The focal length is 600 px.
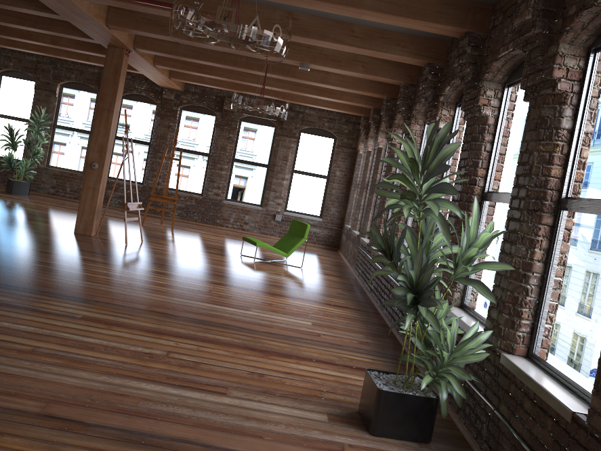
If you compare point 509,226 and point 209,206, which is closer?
point 509,226

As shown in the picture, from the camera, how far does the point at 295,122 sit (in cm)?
1428

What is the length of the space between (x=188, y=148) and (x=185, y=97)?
1248mm

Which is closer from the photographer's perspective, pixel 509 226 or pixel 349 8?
pixel 509 226

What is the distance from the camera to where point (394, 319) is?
23.7 feet

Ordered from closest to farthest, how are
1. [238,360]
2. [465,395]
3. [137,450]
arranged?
[137,450] → [465,395] → [238,360]

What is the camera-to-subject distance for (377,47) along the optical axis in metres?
6.71

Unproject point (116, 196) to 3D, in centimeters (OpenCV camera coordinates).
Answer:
(-444, -72, 1449)

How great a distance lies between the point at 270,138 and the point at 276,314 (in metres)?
8.48

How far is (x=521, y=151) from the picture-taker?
163 inches

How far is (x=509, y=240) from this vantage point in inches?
161

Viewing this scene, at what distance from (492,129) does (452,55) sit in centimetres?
157

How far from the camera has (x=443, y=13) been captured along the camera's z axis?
5.26 m

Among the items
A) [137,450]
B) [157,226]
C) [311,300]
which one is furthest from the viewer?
[157,226]

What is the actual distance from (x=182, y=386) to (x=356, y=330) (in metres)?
2.97

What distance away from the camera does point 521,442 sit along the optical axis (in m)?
3.37

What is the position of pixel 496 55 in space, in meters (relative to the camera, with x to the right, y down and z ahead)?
(1.63, -1.41, 4.93)

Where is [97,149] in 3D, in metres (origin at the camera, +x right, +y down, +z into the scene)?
(-3.27, -1.22, 9.63)

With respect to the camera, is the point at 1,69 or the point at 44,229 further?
the point at 1,69

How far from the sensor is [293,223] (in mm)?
11022

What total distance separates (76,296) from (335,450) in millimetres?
3380

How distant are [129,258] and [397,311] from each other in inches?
151

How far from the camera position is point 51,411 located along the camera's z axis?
11.3ft
